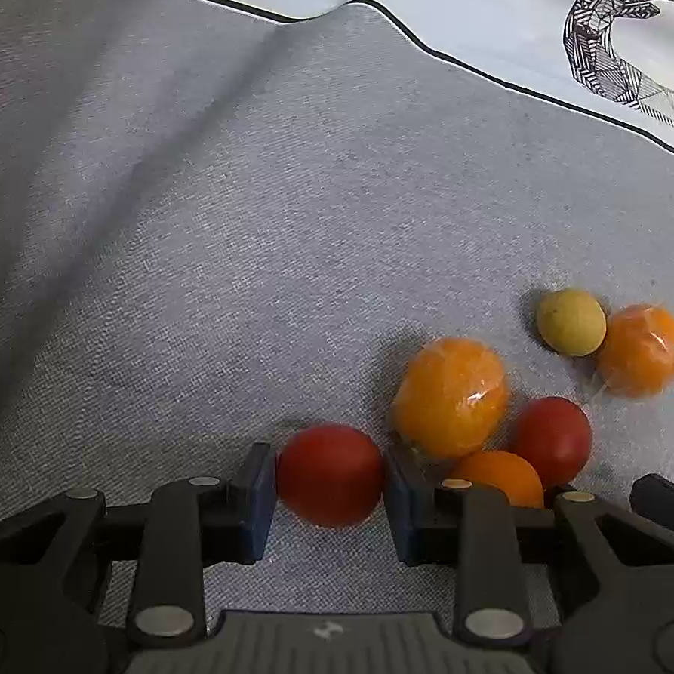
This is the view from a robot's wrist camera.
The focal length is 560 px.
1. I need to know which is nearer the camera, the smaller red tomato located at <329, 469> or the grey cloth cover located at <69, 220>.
The smaller red tomato
